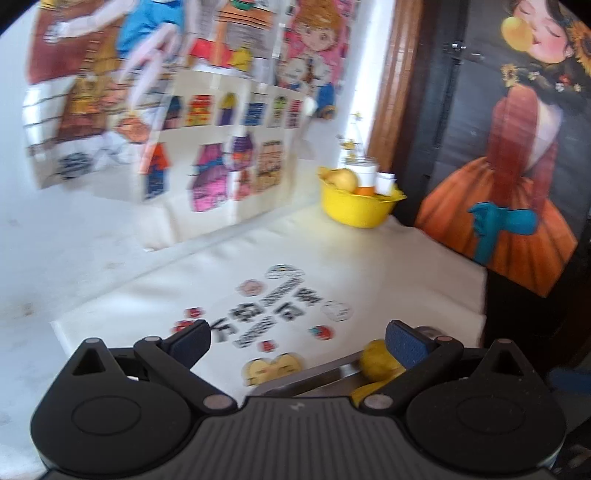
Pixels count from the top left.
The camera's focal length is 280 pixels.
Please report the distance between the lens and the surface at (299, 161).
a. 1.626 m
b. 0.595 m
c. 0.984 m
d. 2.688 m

b

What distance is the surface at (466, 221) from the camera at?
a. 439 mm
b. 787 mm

b

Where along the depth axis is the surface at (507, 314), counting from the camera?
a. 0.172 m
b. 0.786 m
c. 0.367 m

b

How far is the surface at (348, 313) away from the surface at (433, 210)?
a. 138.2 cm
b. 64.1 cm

b

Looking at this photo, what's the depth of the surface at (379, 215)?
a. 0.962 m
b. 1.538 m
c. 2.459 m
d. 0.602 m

d

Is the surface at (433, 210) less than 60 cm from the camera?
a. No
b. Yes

a

